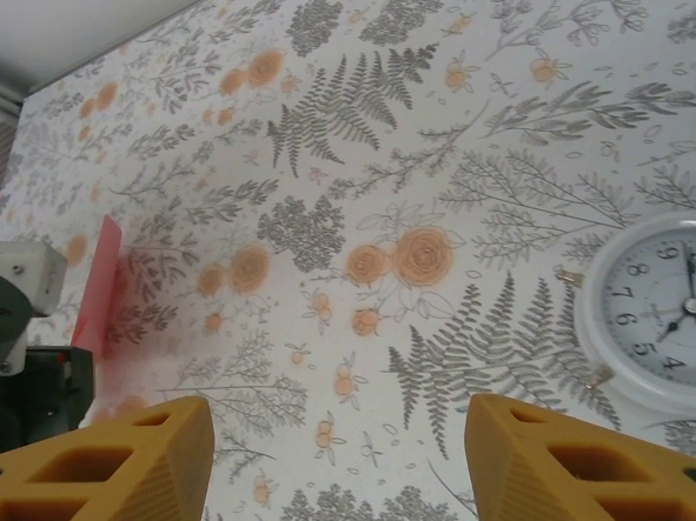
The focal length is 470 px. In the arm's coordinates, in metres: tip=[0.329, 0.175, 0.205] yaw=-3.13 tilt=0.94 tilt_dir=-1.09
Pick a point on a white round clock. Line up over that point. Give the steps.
White round clock: at (665, 311)
Going straight down, the gripper lands at: (526, 418)
Offset right in the image ≈ 0.069 m
Offset up in the image ≈ 0.042 m
Image right, in the arm's axes = (cos(yaw), sin(yaw)) = (cos(-3.13), sin(-3.13)) = (-1.000, -0.012)
Image up, in the arm's axes = (-sin(yaw), cos(yaw)) = (0.012, -1.000)
Move = offset right × image right + offset up × image up = 0.069 × (-1.000, -0.012) + 0.042 × (0.012, -1.000) = (-0.068, -0.043) m
New position = tip + move = (0.329, 0.175) + (-0.068, -0.043) = (0.261, 0.132) m
Length of the move = √((-0.068)² + (-0.043)²) = 0.080 m
Already lined up (within 0.02 m)? 0.080 ≥ 0.02, so no
